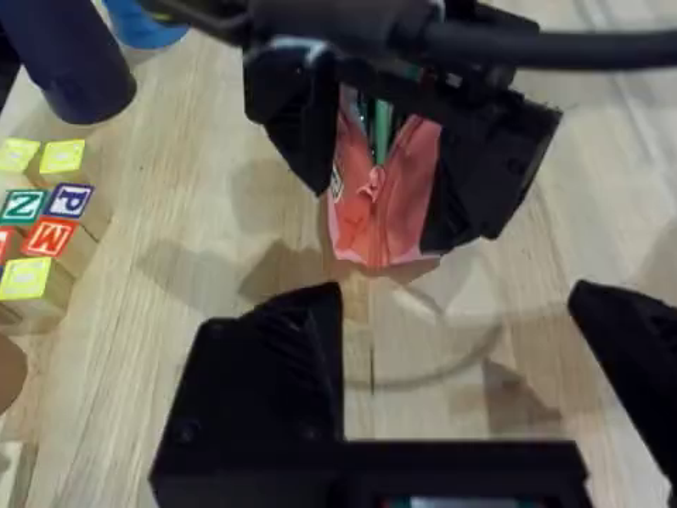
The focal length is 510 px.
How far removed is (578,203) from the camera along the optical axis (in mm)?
380

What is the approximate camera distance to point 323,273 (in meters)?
0.36

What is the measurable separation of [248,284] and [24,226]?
0.16 metres

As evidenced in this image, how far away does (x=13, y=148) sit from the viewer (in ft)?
1.29

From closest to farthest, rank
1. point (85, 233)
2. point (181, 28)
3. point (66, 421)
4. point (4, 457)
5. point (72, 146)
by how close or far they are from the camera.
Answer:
1. point (4, 457)
2. point (66, 421)
3. point (85, 233)
4. point (72, 146)
5. point (181, 28)

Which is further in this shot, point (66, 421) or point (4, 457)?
point (66, 421)

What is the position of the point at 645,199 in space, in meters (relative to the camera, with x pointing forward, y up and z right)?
(0.380, 0.040, 0.227)

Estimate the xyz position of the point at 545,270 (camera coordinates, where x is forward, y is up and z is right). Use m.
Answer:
(0.354, -0.011, 0.143)

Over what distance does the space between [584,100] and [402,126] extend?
229 millimetres

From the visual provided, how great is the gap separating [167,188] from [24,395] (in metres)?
0.17

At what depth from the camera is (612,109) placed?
16.86 inches

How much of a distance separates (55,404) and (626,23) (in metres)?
0.57

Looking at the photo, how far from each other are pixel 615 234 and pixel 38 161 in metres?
0.43

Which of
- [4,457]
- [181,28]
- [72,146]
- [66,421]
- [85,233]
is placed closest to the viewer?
[4,457]

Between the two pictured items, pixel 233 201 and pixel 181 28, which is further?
pixel 181 28

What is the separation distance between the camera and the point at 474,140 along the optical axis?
21.0 centimetres

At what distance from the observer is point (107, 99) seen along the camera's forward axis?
1.438ft

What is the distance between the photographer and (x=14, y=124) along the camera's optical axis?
450 millimetres

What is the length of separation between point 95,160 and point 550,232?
35.3cm

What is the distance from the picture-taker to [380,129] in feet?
0.96

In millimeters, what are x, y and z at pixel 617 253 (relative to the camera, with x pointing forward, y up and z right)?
(358, 0, 195)

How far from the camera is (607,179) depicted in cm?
39.1

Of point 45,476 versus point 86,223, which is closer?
point 45,476
